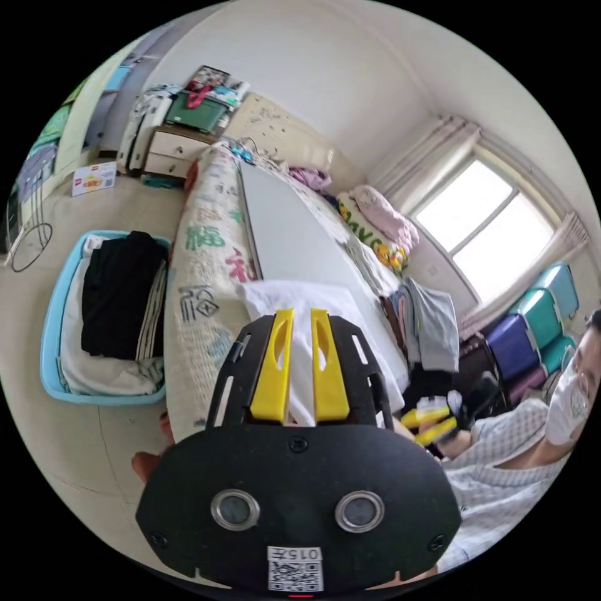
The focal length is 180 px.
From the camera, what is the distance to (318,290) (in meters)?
0.46

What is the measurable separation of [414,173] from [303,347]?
2.77m

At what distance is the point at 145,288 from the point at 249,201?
19.68 inches

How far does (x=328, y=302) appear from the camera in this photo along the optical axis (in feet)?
1.48

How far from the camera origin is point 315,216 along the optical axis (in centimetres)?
111.3

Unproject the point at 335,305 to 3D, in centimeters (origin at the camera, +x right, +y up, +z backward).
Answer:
(9.1, 0.3, -46.5)

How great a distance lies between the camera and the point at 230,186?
0.66m

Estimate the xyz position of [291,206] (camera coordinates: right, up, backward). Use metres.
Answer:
(-0.059, 0.566, -0.896)

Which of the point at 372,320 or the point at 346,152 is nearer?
the point at 372,320

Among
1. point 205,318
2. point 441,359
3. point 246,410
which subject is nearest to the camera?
point 246,410

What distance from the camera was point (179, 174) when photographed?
1.07 metres

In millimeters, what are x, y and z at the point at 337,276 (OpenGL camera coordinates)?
(134, 117, -657)

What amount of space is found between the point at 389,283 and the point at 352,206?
4.287ft

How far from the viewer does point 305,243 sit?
67.5 centimetres

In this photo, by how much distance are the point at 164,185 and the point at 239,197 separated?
49.80 inches

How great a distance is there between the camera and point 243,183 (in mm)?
715

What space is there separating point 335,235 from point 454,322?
879mm

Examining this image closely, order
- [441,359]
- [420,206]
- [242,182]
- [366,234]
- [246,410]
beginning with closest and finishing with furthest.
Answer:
[246,410], [441,359], [242,182], [366,234], [420,206]

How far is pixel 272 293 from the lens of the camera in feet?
1.18

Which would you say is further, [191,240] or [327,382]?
[191,240]

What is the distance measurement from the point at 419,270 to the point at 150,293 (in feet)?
8.01

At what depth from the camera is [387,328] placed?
69.2 centimetres

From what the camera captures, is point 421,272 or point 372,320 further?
point 421,272
